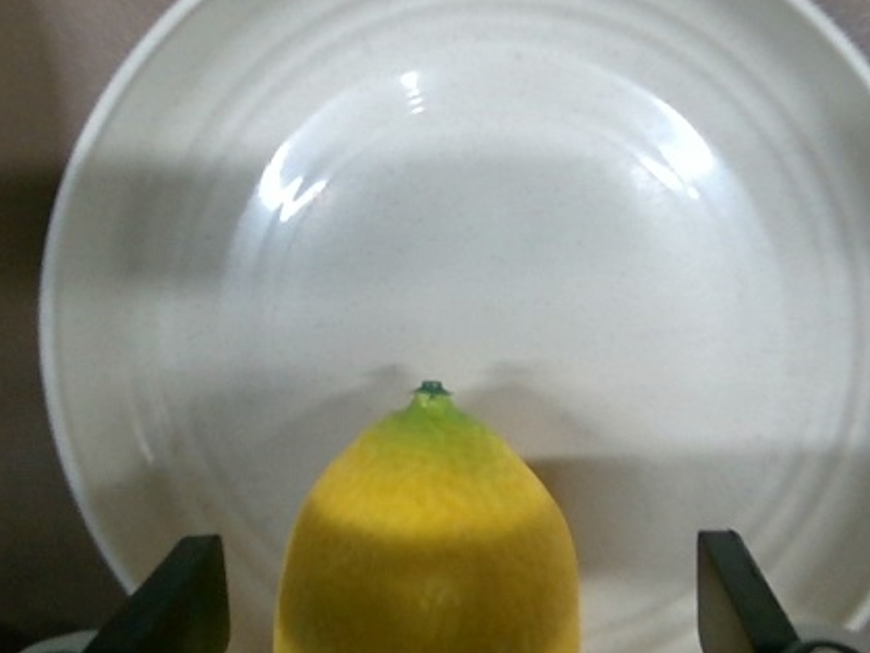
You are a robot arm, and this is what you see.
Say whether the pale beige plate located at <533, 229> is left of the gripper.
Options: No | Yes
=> No
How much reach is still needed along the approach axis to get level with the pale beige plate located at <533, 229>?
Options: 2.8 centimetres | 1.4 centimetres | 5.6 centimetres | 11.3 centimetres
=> 2.8 centimetres
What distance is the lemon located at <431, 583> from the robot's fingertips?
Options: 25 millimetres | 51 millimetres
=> 25 millimetres
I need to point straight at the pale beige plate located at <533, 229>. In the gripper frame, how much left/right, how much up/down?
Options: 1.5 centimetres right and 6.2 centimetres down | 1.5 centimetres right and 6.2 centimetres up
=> 1.5 centimetres right and 6.2 centimetres up
